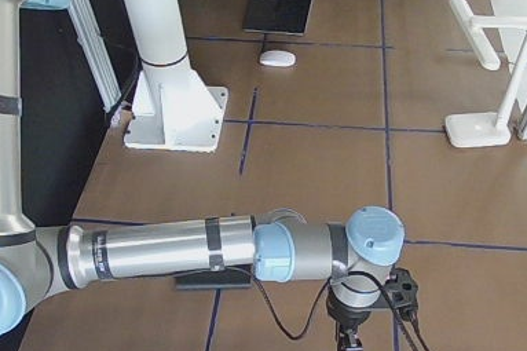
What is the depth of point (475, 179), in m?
1.36
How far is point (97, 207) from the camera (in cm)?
129.8
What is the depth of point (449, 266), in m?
1.20
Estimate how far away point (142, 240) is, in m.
0.74
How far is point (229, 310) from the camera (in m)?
1.12
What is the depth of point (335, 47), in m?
1.70
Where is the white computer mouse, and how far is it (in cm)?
(277, 58), 163.0 cm
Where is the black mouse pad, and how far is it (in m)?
(211, 278), 1.151 m
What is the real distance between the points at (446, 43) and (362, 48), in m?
0.28
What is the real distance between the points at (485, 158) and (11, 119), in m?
1.18
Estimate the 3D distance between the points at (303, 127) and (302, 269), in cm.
89.7
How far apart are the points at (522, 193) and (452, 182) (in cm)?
17.9
